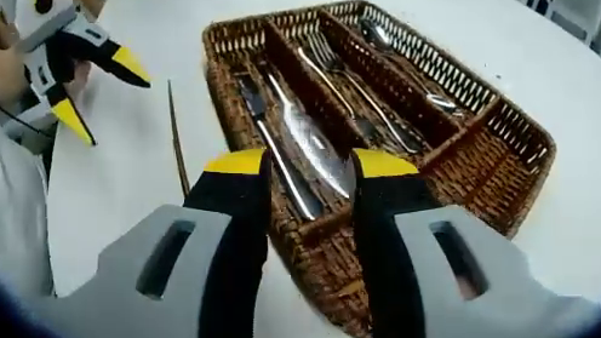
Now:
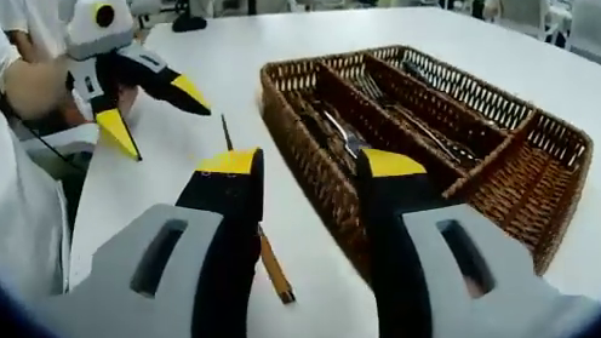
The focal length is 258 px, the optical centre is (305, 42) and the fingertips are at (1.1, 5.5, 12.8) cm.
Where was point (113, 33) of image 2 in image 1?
[53, 16]
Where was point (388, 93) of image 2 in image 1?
[340, 55]
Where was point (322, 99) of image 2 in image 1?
[269, 60]
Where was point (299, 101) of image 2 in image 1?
[246, 61]
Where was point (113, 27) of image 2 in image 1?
[53, 10]
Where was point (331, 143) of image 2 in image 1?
[269, 113]
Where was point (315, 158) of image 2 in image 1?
[253, 130]
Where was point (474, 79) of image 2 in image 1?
[436, 48]
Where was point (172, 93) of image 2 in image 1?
[116, 67]
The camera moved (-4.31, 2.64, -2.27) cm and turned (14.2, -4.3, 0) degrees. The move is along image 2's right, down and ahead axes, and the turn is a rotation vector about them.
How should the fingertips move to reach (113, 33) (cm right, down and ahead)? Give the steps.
In image 1: (53, 16)
Lens distortion: too large to triangulate
Depth by eye ~ 20.8 cm
Right of the camera ~ -19.5 cm
Down from the camera ~ -0.9 cm
From the fingertips = (right, down, depth) - fingertips = (-19.5, -0.9, 20.8) - (1.1, 5.5, 12.8) = (-20.6, -6.4, 8.0) cm
If I closed now, would that point be between the fingertips? no
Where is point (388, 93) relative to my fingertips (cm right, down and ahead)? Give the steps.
In image 1: (340, 55)
Lens distortion: too large to triangulate
Depth by eye ~ 33.3 cm
Right of the camera ~ 11.2 cm
Down from the camera ~ 7.0 cm
From the fingertips = (right, down, depth) - fingertips = (11.2, 7.0, 33.3) - (1.1, 5.5, 12.8) = (10.1, 1.5, 20.5) cm
If I closed now, would that point be between the fingertips? no
